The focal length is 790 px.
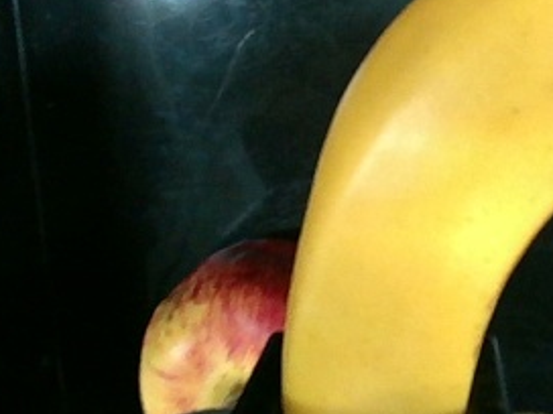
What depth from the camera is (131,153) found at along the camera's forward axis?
0.288 metres

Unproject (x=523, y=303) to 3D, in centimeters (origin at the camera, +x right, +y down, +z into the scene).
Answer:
(8.7, 3.5, 27.3)

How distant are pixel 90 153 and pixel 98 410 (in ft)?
0.320

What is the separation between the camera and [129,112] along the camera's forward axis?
28.4 centimetres

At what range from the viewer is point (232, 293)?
0.229 m

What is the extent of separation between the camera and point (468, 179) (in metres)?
0.110

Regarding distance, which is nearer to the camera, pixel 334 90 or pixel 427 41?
pixel 427 41

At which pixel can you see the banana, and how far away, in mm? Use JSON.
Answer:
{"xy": [486, 226], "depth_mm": 113}

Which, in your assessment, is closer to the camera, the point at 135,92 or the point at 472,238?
the point at 472,238

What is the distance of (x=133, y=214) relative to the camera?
294 mm

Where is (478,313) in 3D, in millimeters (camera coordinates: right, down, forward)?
(31, 16, 120)

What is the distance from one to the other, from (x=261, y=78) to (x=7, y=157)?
0.289ft

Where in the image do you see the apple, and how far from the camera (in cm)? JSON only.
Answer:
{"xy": [212, 333], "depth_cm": 22.4}

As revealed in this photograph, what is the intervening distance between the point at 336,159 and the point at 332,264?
0.016 meters

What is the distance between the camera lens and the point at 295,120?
27.2 cm

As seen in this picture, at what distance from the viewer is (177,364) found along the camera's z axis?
0.744 ft

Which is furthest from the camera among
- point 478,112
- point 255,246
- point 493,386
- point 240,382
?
point 255,246

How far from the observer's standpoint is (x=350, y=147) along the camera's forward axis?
114mm

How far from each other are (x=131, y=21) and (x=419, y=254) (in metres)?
0.188
